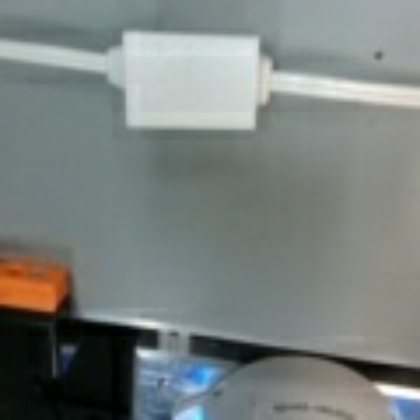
Not the length, the width: how wide is the white connector block? Answer in inches.

1.1

Need the white connector block's length. Answer in inches.

1.7

how far away is the white connector block from the camera in this shot
Answer in inches.

6.9

